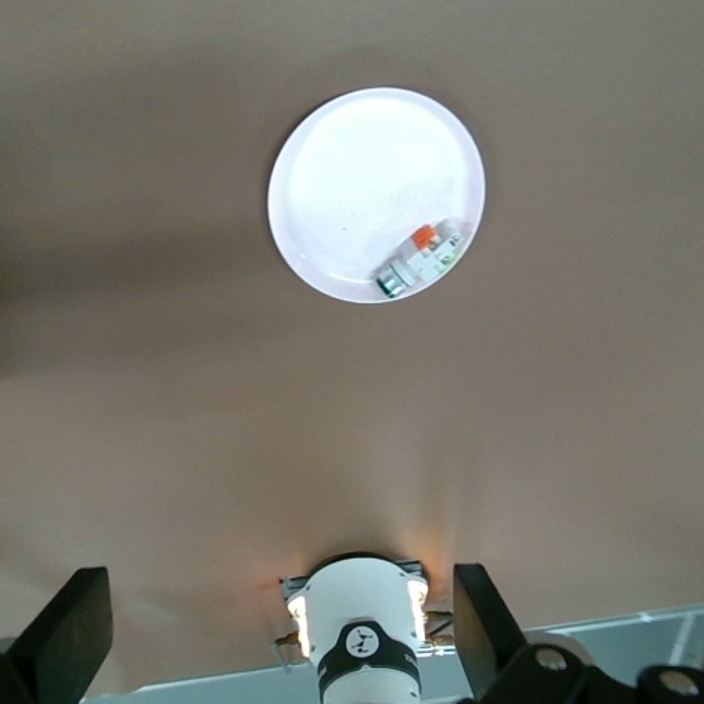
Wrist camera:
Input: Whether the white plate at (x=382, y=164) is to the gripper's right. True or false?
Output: True.
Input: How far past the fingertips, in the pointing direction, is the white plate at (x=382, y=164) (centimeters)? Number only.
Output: 35.3
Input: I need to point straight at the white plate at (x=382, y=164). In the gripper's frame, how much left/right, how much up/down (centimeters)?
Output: right by 6.7, up by 18.9
